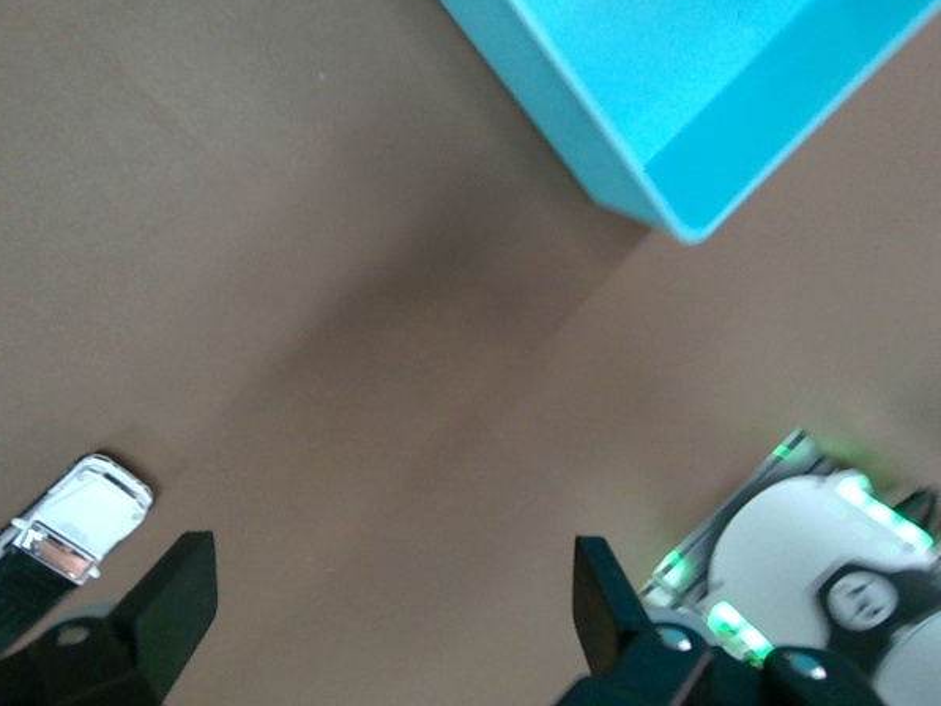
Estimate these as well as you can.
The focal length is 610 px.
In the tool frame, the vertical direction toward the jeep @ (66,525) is down.
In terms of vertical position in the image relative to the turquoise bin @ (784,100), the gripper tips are further down.
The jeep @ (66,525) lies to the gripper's left.
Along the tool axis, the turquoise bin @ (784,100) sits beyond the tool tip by 210 millimetres.
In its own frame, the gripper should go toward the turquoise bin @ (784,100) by 214 millimetres to the right and 172 millimetres up.
